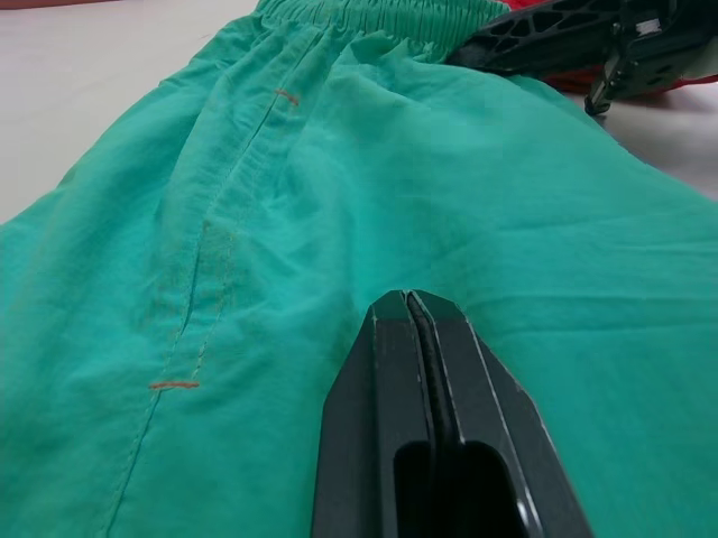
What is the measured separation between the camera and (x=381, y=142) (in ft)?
0.463

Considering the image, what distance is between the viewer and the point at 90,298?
101mm

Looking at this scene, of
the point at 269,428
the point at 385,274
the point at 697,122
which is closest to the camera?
the point at 269,428

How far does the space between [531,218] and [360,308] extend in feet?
0.154

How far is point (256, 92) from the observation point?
0.552 feet

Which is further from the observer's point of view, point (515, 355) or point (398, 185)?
point (398, 185)

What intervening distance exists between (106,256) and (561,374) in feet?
0.355

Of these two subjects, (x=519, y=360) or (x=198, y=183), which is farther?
(x=198, y=183)

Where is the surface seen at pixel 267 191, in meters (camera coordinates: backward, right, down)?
(-0.132, -0.027, -0.023)

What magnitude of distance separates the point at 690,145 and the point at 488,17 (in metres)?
0.120

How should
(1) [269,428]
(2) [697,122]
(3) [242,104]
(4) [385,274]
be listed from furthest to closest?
(2) [697,122] > (3) [242,104] > (4) [385,274] > (1) [269,428]

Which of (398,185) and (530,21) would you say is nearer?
(398,185)

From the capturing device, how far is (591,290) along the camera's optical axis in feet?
0.300

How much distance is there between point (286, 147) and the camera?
14.9 cm

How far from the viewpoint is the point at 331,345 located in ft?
0.292

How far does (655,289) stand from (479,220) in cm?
4.0

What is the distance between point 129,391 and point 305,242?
0.052 metres

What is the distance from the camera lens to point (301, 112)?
163mm

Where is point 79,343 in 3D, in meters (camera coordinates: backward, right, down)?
(-0.093, -0.059, 0.016)

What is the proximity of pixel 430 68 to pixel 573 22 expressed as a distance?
7.4cm

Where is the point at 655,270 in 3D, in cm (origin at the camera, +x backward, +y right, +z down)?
(-9.4, 6.4, 0.1)

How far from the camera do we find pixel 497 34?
0.633ft

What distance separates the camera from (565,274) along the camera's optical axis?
0.095m
